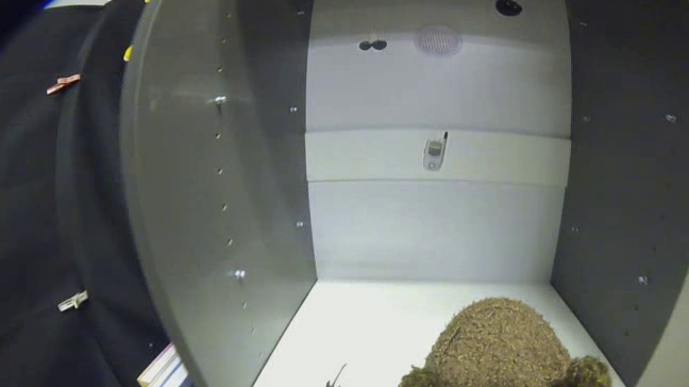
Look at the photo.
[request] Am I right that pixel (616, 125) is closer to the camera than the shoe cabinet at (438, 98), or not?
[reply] yes
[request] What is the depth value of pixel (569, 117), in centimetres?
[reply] 38.6 centimetres
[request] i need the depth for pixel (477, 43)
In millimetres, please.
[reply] 401 millimetres
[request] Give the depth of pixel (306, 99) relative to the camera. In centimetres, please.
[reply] 46.0 centimetres
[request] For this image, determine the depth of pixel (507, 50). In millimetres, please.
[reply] 393 millimetres
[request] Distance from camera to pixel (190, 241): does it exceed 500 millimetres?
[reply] no
